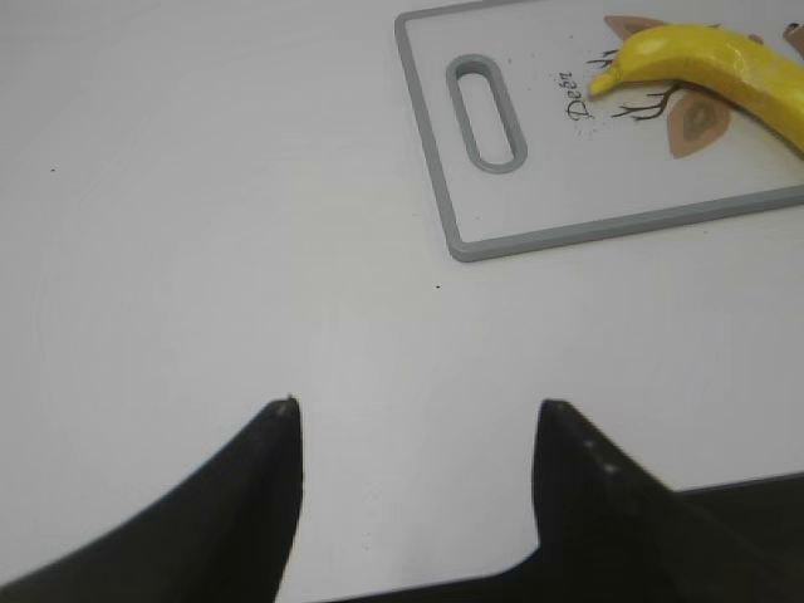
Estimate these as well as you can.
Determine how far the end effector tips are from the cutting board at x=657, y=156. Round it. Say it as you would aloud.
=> Thirty-six centimetres
